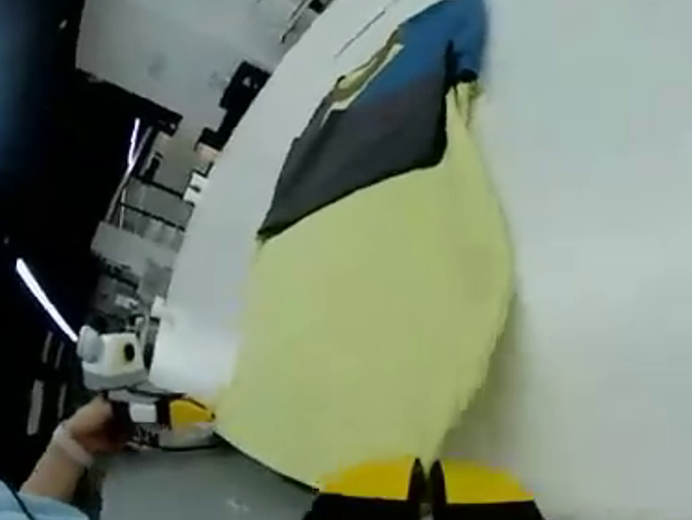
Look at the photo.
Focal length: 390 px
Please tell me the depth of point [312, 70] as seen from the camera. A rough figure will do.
0.70 m.
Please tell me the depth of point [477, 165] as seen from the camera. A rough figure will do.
0.19 m.
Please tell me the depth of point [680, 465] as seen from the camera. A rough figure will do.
0.07 m.
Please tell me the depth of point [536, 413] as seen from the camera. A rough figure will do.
0.12 m.
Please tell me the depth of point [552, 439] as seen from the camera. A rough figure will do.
0.11 m.
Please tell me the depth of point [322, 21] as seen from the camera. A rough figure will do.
0.97 m.
